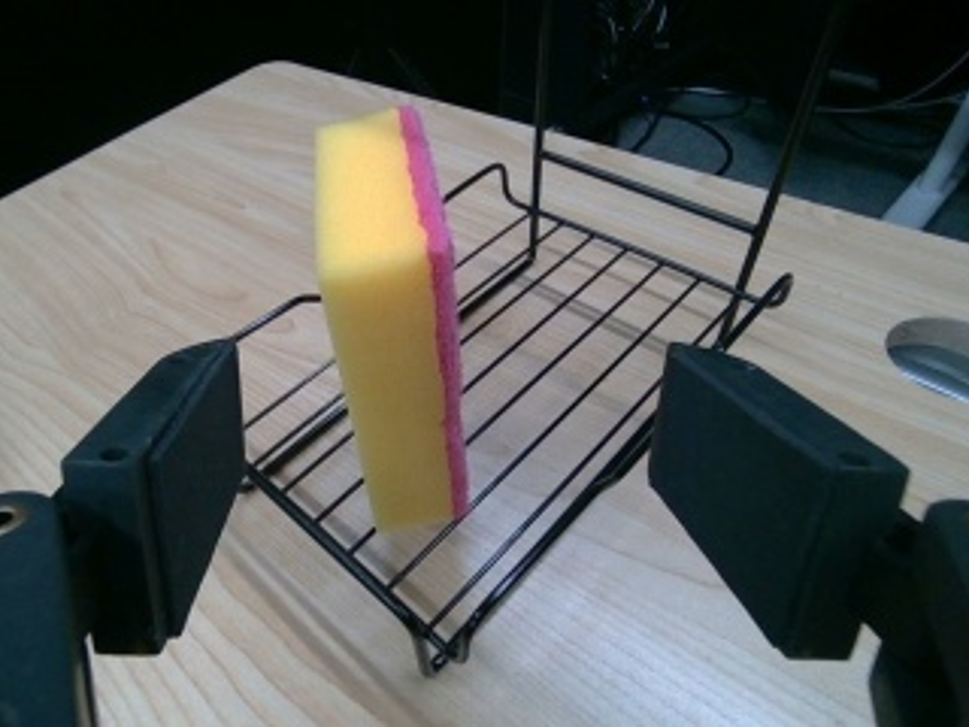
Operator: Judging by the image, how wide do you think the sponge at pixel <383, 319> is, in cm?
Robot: About 2.9 centimeters
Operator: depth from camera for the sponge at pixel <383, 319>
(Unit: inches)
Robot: About 5.7 inches
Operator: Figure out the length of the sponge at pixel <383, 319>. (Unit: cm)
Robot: About 12.3 centimeters
